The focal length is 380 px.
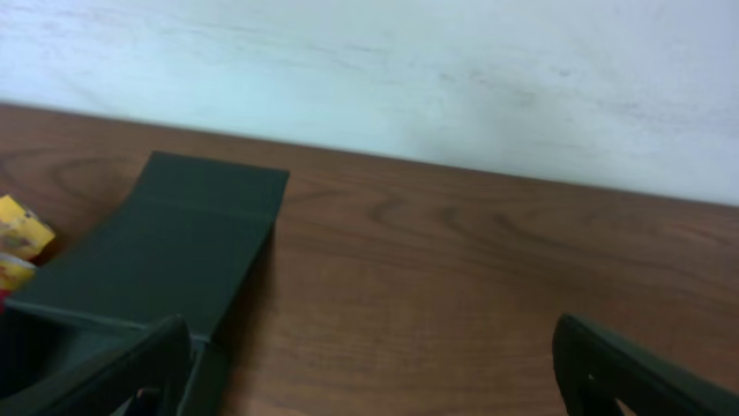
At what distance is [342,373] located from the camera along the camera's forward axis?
1.309ft

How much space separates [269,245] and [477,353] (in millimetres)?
275

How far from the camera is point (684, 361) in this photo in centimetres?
41.7

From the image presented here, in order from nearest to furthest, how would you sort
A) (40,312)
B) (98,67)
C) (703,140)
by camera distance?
(40,312) → (703,140) → (98,67)

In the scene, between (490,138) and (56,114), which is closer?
(490,138)

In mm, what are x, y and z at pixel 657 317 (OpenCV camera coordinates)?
(347, 132, 441)

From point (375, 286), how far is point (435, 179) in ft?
0.579

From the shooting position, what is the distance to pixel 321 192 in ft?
1.673

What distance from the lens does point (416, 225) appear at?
490mm

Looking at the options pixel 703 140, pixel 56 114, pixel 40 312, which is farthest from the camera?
pixel 56 114

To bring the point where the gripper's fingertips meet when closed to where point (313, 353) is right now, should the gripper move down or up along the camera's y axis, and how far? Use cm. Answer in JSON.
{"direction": "down", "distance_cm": 12.6}

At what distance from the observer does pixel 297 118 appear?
53.2 cm

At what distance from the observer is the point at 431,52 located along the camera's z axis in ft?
1.395

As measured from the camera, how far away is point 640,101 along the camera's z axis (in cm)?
43.2

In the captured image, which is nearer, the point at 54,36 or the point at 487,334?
the point at 487,334

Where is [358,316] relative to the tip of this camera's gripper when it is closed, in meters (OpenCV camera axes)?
(-0.008, 0.091, 0.335)

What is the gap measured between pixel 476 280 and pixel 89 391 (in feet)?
1.427

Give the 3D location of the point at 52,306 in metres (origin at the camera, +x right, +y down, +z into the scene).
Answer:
(-0.291, 0.094, 0.345)

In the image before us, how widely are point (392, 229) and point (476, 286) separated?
12.4cm

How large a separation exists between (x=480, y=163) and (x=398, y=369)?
308 mm

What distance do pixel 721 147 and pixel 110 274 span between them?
72.8cm

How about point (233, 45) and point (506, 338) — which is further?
point (233, 45)

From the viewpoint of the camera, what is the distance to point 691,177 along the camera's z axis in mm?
510

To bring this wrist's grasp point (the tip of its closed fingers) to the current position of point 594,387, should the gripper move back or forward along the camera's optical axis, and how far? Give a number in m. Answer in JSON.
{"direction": "back", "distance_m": 0.017}

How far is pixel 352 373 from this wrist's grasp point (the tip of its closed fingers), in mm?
337

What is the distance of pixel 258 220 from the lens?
47.9 centimetres

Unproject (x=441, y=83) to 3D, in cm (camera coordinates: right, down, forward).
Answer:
(9.2, -14.8, 45.4)
